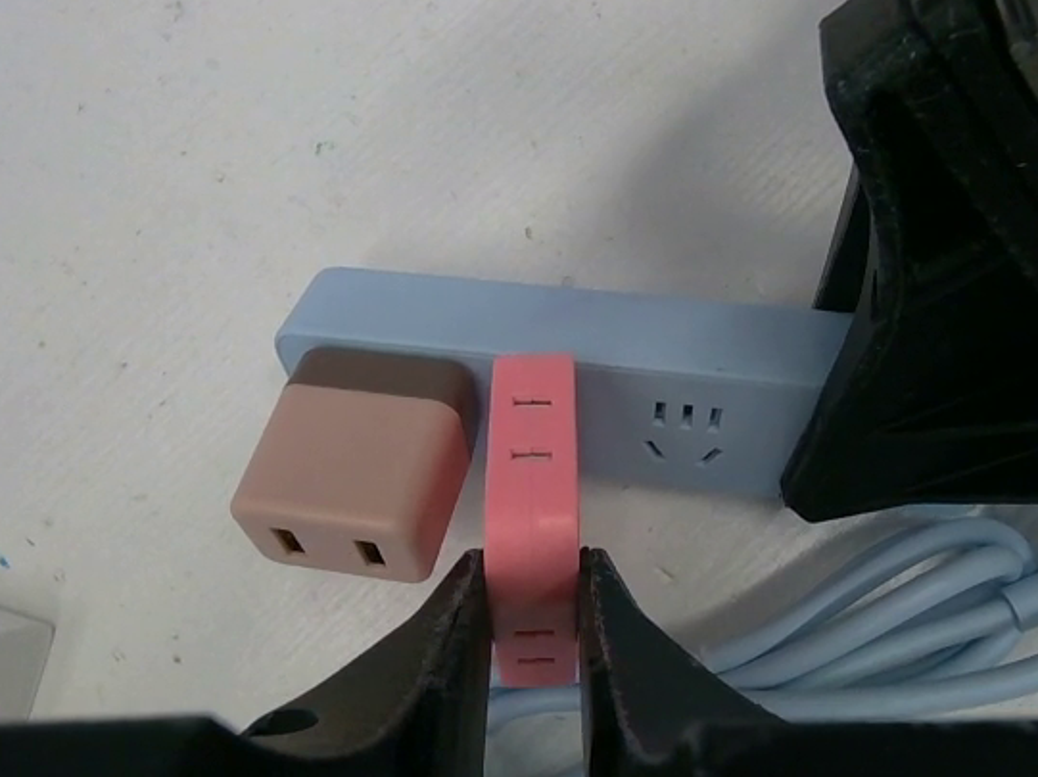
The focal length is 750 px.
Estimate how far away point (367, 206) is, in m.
0.224
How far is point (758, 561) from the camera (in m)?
0.207
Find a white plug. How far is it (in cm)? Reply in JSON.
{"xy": [0, 643], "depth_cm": 20.4}
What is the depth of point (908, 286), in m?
0.115
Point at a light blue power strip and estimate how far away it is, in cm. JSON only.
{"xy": [699, 390], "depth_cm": 16.8}
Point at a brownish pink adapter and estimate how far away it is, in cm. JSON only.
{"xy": [350, 486], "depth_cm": 15.1}
